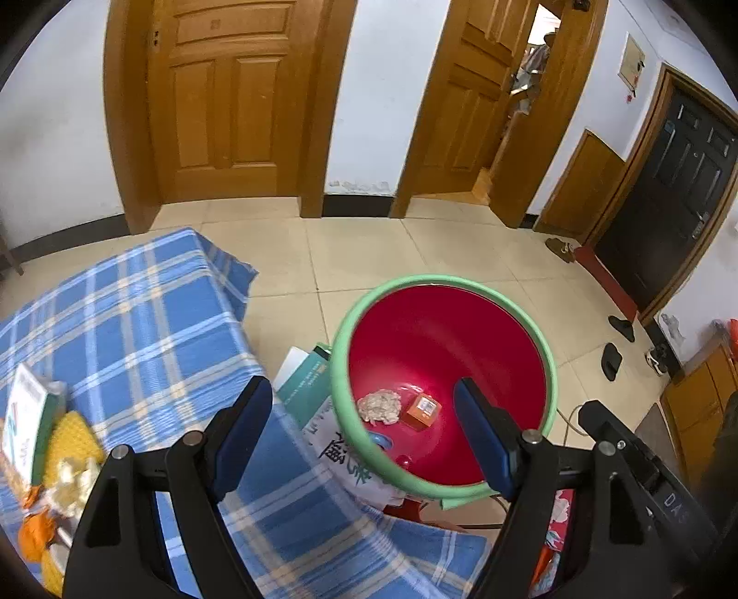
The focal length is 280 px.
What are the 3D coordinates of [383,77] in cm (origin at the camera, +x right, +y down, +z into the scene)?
(7.1, -88.5, 83.5)

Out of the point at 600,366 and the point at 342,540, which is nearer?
the point at 342,540

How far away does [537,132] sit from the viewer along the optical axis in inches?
49.96

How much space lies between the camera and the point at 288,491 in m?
0.148

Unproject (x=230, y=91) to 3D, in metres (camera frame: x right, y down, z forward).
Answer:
(-0.587, -0.936, 0.867)

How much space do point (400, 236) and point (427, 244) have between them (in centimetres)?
13.5

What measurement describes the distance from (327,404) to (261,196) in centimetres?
123.5

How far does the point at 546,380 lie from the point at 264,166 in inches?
54.89

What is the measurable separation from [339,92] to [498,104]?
1.202m

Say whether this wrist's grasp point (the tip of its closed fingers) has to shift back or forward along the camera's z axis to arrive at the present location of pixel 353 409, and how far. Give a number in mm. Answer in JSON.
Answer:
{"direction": "forward", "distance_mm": 80}

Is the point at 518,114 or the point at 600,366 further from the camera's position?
the point at 518,114

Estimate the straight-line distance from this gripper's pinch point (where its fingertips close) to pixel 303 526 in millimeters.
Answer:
110

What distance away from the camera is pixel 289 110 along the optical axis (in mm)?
1023

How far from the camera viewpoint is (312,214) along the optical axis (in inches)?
50.08

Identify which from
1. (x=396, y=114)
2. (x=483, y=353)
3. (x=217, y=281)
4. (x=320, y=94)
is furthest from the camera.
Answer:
(x=396, y=114)

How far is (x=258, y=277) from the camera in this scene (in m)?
0.978

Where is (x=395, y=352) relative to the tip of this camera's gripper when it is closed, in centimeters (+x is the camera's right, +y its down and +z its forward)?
(4.4, 3.5, 28.7)

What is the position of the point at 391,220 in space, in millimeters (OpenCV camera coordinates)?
(133, -429, 1392)

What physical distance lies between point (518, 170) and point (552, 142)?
13.36 inches

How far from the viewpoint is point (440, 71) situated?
84.0 centimetres

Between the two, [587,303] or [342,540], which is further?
[587,303]

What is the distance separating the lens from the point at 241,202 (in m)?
1.270

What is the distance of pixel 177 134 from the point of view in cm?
92.6

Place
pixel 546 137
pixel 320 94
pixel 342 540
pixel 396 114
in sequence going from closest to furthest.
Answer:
1. pixel 342 540
2. pixel 320 94
3. pixel 396 114
4. pixel 546 137

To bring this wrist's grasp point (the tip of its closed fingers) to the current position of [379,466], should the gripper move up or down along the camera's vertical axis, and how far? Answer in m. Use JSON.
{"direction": "down", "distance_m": 0.088}

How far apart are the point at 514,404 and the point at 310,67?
134.3 centimetres

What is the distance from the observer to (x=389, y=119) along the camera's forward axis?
0.993 metres
